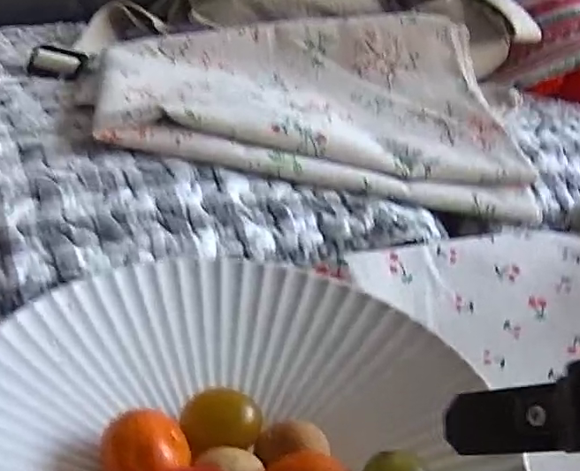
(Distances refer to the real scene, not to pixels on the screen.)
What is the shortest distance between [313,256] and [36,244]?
0.148 m

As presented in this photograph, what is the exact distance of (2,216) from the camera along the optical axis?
1.022ft

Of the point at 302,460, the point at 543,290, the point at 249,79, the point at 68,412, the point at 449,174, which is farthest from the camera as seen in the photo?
the point at 249,79

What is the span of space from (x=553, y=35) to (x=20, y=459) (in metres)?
0.571

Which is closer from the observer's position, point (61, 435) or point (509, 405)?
point (509, 405)

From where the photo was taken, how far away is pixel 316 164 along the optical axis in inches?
15.76

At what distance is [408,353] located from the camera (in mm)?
280

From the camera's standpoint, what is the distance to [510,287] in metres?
0.381

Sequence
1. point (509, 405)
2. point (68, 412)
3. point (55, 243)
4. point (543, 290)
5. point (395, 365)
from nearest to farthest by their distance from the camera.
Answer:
1. point (509, 405)
2. point (68, 412)
3. point (395, 365)
4. point (55, 243)
5. point (543, 290)

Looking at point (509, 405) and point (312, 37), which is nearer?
point (509, 405)

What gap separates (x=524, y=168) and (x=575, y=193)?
8.0 centimetres

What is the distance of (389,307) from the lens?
11.66 inches

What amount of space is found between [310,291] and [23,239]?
0.467 ft

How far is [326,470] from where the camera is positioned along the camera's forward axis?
21.1 cm

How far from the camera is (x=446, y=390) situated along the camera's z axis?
0.262 meters

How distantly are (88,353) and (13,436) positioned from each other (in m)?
0.053

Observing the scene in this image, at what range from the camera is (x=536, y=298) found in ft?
1.239

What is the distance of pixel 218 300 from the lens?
0.976 ft

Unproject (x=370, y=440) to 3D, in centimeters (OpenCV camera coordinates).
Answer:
(3.3, 8.2, 25.6)

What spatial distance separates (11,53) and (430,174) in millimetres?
414

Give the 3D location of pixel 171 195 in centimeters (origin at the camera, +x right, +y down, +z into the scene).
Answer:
(-6.4, -2.2, 35.4)

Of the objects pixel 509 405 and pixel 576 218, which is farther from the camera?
pixel 576 218

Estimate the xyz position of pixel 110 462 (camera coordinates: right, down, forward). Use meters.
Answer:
(-0.063, 0.078, 0.214)
